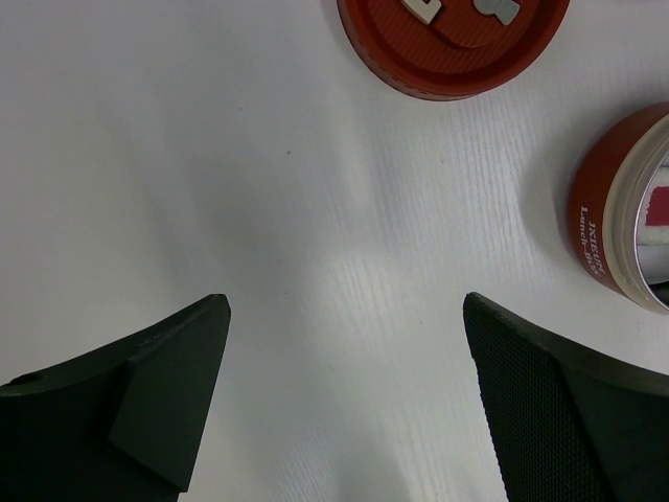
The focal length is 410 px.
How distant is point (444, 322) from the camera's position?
255mm

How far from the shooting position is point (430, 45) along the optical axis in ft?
0.664

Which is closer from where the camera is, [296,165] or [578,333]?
[296,165]

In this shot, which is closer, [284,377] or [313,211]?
[313,211]

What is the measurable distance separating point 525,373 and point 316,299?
6.22 inches

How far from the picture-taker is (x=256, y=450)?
268 mm

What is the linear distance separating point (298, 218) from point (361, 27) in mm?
101

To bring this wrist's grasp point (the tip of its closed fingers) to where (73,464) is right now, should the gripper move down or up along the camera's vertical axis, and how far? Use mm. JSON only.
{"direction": "down", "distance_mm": 17}

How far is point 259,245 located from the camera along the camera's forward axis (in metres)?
0.233

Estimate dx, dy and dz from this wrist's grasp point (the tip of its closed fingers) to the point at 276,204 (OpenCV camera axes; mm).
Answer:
(-36, -46, 79)

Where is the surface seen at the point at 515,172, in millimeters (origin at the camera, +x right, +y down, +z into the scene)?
(102, -46, 235)

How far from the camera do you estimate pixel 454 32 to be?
198 mm

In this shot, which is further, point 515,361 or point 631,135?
point 631,135

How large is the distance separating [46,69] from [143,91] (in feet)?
0.155

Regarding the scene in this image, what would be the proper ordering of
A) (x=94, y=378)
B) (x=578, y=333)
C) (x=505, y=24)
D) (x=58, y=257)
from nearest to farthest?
(x=94, y=378)
(x=505, y=24)
(x=58, y=257)
(x=578, y=333)

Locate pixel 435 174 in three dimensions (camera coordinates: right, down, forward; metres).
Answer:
(0.054, -0.044, 0.231)

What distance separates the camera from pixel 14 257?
22.4 centimetres

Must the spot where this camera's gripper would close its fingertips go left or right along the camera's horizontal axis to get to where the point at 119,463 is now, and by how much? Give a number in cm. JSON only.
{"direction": "left", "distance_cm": 4.5}

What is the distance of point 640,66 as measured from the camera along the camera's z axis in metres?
0.225

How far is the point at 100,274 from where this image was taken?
230 millimetres

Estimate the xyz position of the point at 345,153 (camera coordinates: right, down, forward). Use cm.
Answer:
(0.3, -5.4, 22.4)

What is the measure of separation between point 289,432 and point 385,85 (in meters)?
0.221

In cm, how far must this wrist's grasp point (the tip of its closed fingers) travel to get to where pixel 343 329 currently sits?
10.6

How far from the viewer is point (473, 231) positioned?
242mm

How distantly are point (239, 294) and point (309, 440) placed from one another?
0.366 ft

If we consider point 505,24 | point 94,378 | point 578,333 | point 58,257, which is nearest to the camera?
point 94,378

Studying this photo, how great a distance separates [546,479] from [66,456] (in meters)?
0.094
